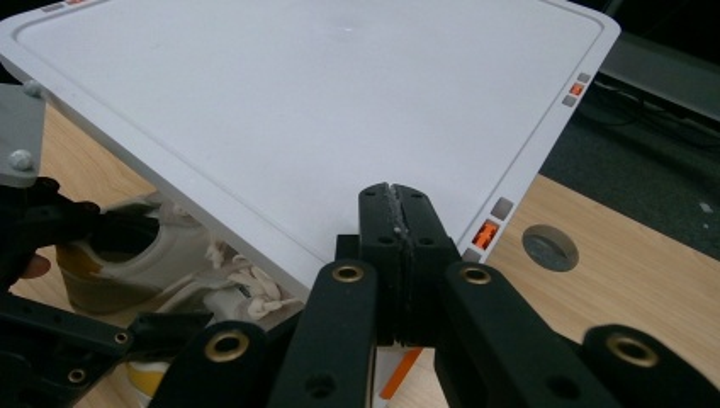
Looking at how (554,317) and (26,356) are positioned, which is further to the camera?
(554,317)

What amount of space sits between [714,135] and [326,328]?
2087 millimetres

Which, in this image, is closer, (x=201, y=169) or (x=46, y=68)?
(x=201, y=169)

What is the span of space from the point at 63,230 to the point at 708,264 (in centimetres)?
48.6

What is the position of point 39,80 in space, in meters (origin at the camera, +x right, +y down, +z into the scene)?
(-0.128, -0.049, 0.146)

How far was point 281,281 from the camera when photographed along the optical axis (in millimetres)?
109

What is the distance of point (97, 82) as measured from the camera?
0.155 meters

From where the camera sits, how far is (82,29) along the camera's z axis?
18.0 centimetres

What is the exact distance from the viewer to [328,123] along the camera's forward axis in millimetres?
151

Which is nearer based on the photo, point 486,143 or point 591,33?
point 486,143

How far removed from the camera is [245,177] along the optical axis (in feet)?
0.421

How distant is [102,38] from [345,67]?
0.118m

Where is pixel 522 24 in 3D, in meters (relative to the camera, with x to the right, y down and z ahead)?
(0.098, -0.108, 0.221)

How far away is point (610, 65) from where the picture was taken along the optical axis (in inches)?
49.47

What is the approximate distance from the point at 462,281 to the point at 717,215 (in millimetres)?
1657

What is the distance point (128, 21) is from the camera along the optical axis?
0.189 meters

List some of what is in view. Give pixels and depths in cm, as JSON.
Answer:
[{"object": "round grey disc", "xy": [549, 249], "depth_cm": 34.9}]

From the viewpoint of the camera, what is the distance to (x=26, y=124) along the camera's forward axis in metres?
0.144
